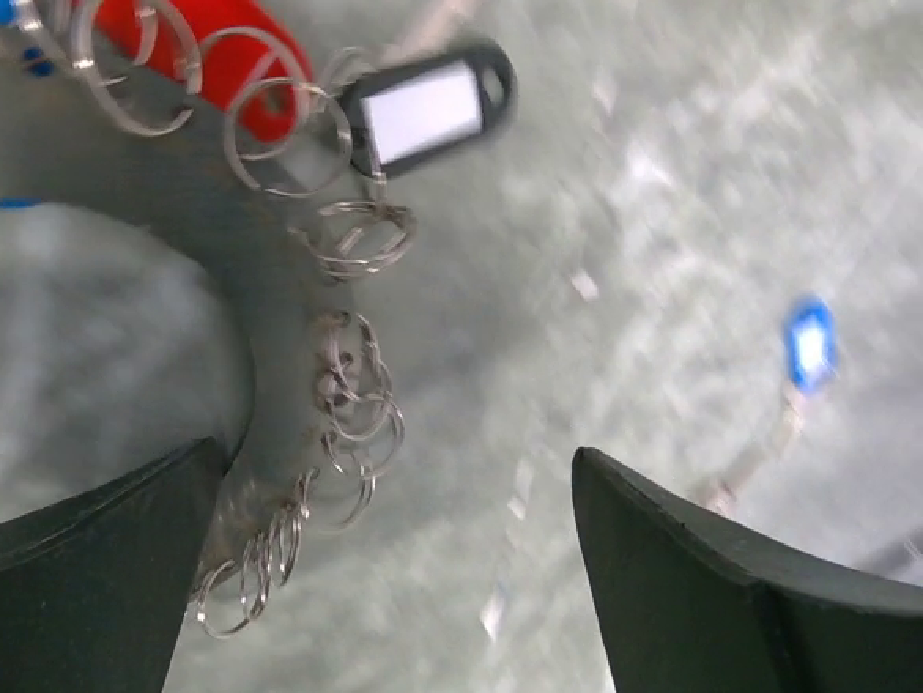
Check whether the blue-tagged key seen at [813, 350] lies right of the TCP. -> Yes.
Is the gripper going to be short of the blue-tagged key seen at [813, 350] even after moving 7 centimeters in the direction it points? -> Yes.
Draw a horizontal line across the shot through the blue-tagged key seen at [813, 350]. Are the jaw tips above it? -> No.
